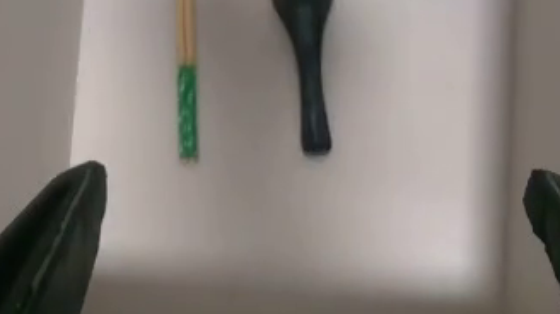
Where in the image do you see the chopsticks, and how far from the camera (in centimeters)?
[183,28], 43.1 centimeters

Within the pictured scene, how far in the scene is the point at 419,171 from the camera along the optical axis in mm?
416

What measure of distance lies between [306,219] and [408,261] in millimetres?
82

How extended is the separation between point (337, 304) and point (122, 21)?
269 millimetres

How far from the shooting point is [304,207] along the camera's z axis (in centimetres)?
41.7

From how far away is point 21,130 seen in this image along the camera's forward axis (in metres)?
0.357

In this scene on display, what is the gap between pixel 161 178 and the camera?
0.422 m

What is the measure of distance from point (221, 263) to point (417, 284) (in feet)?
0.478

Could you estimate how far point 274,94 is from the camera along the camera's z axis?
0.427m

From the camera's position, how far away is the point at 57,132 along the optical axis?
0.403 metres

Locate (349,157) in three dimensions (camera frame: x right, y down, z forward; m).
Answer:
(0.051, 0.001, 0.420)

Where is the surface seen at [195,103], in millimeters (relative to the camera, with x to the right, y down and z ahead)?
(-64, -40, 426)

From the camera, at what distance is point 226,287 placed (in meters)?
0.410

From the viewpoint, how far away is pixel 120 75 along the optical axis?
0.431 meters

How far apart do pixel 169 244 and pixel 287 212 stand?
92 millimetres
